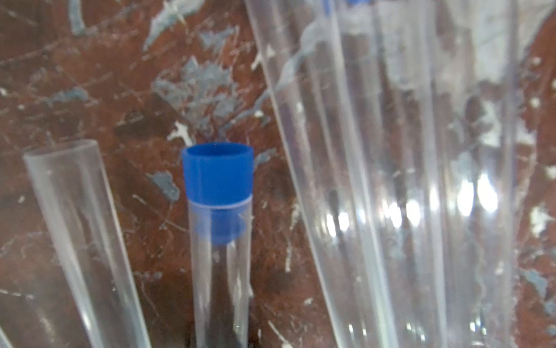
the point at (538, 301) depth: 4.0 inches
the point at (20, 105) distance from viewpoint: 2.4 inches
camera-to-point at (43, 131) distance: 2.5 inches
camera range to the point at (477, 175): 3.3 inches
